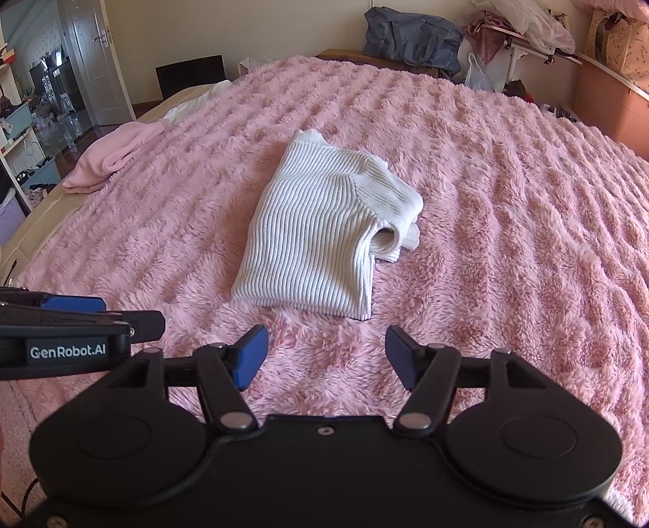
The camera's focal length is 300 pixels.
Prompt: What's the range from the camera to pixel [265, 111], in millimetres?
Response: about 623 millimetres

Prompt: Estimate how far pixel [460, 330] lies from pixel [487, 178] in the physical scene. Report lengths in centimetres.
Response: about 29.4 centimetres

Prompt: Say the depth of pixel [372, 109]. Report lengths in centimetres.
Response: about 62.9 centimetres

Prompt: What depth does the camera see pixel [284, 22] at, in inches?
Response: about 57.7 inches

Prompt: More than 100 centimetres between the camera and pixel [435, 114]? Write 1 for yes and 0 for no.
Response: 0

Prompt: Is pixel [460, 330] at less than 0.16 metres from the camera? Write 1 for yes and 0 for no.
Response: 0

